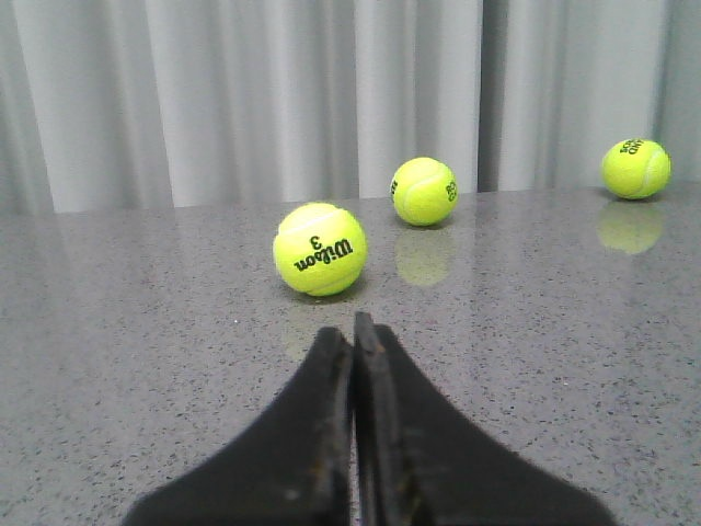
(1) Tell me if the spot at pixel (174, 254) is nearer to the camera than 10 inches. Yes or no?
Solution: no
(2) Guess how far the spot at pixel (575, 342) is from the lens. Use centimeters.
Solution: 32.0 centimeters
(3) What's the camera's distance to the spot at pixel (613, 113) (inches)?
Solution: 25.8 inches
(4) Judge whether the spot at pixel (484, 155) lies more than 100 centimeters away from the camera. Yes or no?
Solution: no
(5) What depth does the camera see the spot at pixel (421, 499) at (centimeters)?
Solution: 6.0 centimeters
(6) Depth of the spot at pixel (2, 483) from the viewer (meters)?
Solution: 0.232 meters
